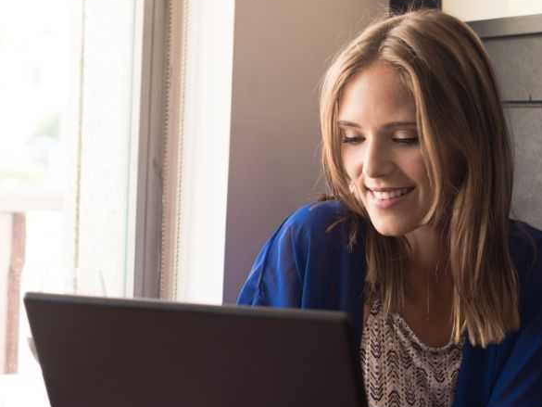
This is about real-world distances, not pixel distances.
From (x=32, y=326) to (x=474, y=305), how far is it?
2.15 feet

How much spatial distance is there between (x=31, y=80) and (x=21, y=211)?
23 cm

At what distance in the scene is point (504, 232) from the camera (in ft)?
5.85

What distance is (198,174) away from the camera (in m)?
2.23

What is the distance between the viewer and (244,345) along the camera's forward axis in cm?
121

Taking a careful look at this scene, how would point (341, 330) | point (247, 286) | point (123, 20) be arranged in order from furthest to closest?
point (123, 20), point (247, 286), point (341, 330)

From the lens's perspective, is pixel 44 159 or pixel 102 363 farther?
pixel 44 159

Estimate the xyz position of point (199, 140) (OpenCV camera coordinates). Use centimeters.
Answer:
(-12, -11, 223)

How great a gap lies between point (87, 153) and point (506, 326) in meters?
0.87

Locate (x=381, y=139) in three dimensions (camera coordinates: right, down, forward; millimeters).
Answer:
(147, -85, 1761)

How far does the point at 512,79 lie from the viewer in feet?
6.89

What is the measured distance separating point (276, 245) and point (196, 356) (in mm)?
656

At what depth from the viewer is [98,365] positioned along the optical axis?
1293 mm

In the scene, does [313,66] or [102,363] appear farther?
[313,66]

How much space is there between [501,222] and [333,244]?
232mm

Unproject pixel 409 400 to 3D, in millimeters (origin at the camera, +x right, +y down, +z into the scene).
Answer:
(186, 264, 1757)

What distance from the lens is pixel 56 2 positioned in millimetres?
2274

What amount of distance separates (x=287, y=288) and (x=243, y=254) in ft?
1.22

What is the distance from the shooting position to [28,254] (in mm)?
2308

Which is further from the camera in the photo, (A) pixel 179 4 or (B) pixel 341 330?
(A) pixel 179 4

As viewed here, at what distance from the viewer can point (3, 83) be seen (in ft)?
7.28

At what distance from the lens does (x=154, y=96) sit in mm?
2273

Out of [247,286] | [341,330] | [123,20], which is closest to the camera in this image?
[341,330]
